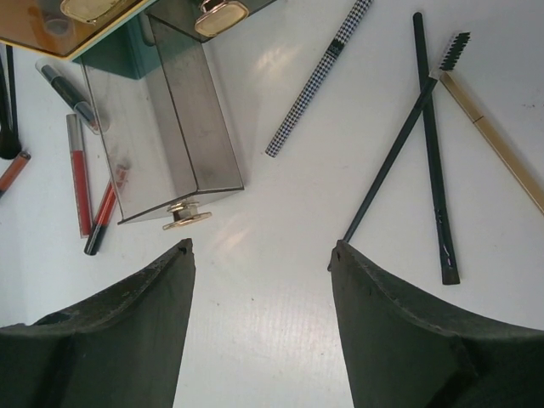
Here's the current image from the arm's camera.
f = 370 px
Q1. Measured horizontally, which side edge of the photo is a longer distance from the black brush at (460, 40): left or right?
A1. left

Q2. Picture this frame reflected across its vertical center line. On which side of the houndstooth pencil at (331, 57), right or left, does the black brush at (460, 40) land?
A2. left

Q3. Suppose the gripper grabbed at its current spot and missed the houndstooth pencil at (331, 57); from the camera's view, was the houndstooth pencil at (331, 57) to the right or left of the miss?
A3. right

